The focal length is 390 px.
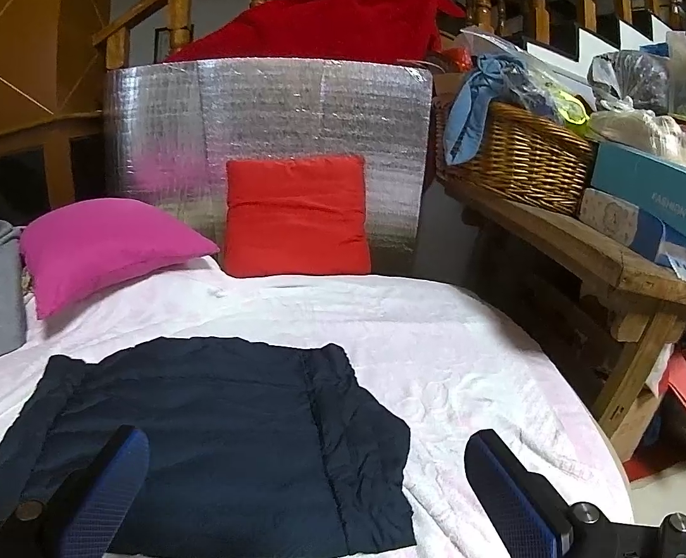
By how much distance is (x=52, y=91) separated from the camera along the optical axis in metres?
0.721

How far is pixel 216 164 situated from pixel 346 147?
0.377m

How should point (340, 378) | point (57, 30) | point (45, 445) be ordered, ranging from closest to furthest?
point (45, 445)
point (340, 378)
point (57, 30)

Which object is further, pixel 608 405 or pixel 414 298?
pixel 414 298

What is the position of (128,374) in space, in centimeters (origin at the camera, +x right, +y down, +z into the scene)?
(-26.4, 11.5, 41.7)

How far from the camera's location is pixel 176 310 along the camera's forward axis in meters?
0.697

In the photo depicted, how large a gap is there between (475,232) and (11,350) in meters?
1.294

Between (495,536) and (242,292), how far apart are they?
2.162 feet

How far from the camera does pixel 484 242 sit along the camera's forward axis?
1210mm

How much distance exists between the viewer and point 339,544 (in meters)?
0.290

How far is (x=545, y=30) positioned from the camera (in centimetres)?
106.7

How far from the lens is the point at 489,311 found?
2.687 feet

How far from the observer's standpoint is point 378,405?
0.458 metres

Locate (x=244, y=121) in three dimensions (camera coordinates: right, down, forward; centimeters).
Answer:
(-26.9, -45.2, 101.6)

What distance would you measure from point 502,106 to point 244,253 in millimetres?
683

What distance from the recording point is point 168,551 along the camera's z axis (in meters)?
0.264

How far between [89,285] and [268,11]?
2.897 ft

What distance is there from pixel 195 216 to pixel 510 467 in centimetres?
116.1

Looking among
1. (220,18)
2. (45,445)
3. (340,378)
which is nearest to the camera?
(45,445)

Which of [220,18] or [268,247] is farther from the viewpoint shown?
[220,18]

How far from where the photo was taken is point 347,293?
831mm

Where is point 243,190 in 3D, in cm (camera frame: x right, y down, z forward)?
(-26.6, -24.4, 101.0)

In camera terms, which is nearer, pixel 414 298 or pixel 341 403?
pixel 341 403
